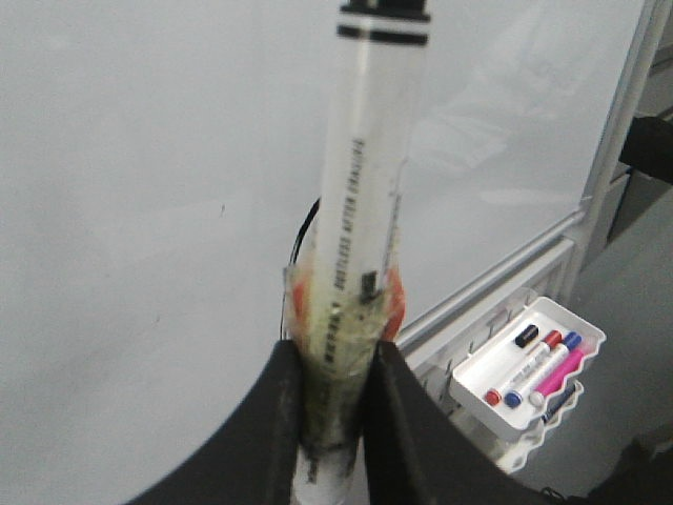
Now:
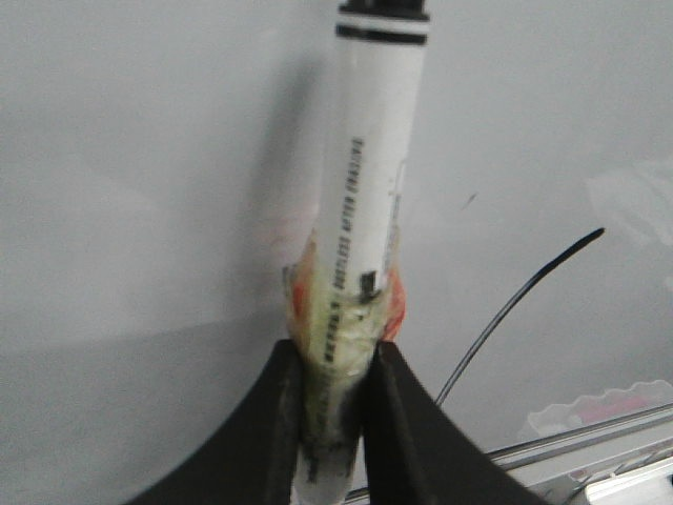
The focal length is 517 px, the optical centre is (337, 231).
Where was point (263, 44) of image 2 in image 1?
[65, 169]
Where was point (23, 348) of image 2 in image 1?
out of view
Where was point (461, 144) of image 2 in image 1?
[217, 176]
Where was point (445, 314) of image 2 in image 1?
[266, 280]
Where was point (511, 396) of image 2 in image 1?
hidden
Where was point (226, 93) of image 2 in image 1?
[53, 202]
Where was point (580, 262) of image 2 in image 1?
hidden
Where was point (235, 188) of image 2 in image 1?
[81, 253]
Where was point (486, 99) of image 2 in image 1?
[219, 147]
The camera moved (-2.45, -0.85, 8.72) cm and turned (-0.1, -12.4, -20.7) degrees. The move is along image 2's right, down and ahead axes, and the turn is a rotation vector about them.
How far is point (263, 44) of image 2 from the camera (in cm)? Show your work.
In image 1: (65, 169)
Lens distortion: small
Corrected for the turn = (65, 169) rotated by (0.1, 12.4, 20.7) degrees = (228, 107)
Disparity in y = 107 − 44 = 63 px
Pixels from centre = 107 − 231 = -124 px
Depth = (focal length × move down − pixels from centre × move ahead) ÷ disparity = (517 × (-0.85) − (-124) × 8.72) ÷ 63 = (-439.45 − (-1081.28)) ÷ 63 = 641.83 ÷ 63 = 10.2 cm
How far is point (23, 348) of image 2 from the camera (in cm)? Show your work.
In image 1: out of view, so can't triangulate
Depth by eye ≈ 12.6 cm
